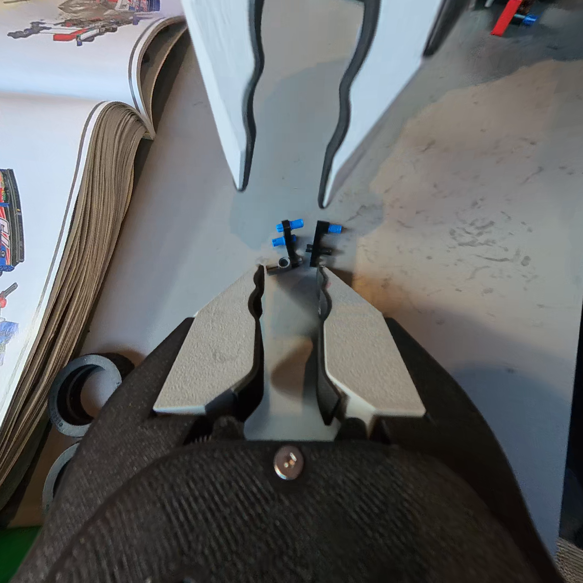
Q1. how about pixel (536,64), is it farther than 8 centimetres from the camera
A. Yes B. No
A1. A.

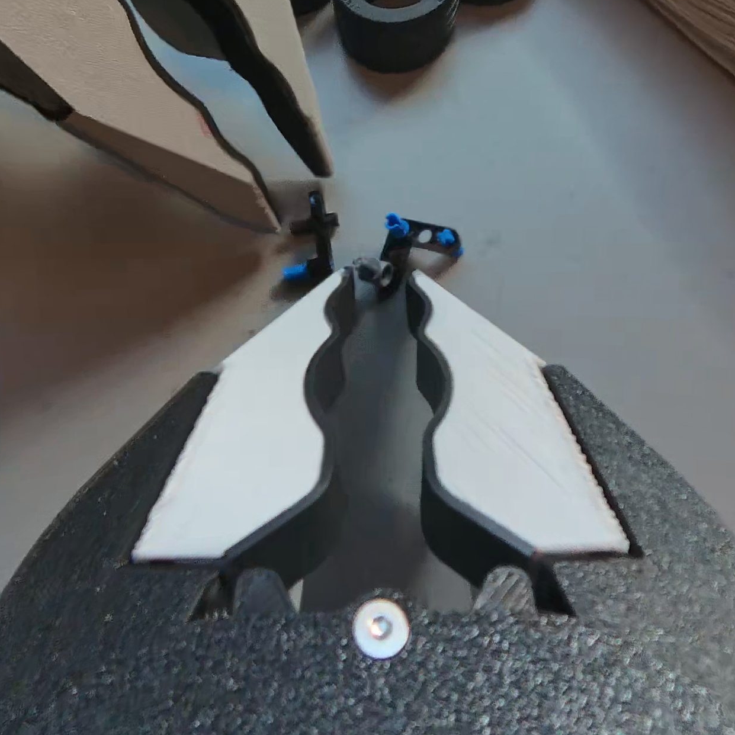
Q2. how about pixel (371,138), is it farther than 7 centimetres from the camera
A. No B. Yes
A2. B.

